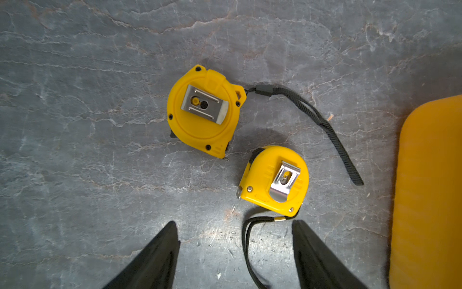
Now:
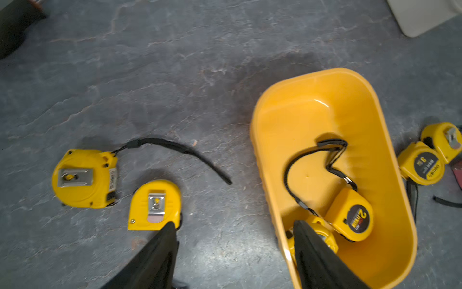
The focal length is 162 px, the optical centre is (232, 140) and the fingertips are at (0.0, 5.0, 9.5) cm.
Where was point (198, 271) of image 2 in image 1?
[289, 273]
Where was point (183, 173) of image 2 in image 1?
[307, 150]
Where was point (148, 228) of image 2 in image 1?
[265, 205]
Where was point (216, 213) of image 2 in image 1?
[329, 212]
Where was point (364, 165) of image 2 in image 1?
out of view
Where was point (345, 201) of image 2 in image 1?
out of view
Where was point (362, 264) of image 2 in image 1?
out of view
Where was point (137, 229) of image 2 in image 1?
[252, 201]
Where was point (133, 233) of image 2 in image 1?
[231, 201]
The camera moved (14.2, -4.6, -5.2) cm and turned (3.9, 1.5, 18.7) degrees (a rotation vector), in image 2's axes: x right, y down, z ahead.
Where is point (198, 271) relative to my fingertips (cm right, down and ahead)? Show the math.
In image 1: (289, 273)
Lens distortion: small
Corrected for the turn = (289, 273) rotated by (-3.9, -1.5, -18.7) degrees = (330, 264)
Disparity in x = 330 - 198 = 132 px
Pixels from centre = 330 - 232 = 98 px
Depth = (focal length · move right - pixels from centre · move ahead) / disparity = (162 · 14.2 - 98 · (-5.2)) / 132 = (2300.4 - (-509.6)) / 132 = 2810 / 132 = 21.3 cm
Right of the camera ≈ -4.6 cm
Down from the camera ≈ 16.2 cm
Offset = (right, down, depth) - fingertips = (-4.6, 16.2, 21.3) - (0.0, 5.0, 9.5) = (-4.6, 11.2, 11.8) cm
Is that point where the fingertips would close? no
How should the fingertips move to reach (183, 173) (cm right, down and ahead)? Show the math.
In image 1: (307, 150)
Lens distortion: small
Corrected for the turn = (307, 150) rotated by (-3.9, -1.5, -18.7) degrees = (303, 137)
Disparity in x = 303 - 183 = 120 px
Pixels from centre = 303 - 232 = 71 px
Depth = (focal length · move right - pixels from centre · move ahead) / disparity = (162 · 14.2 - 71 · (-5.2)) / 120 = (2300.4 - (-369.2)) / 120 = 2669.6 / 120 = 22.2 cm
Right of the camera ≈ -6.8 cm
Down from the camera ≈ 4.3 cm
Offset = (right, down, depth) - fingertips = (-6.8, 4.3, 22.2) - (0.0, 5.0, 9.5) = (-6.8, -0.7, 12.7) cm
Is that point where the fingertips would close? no
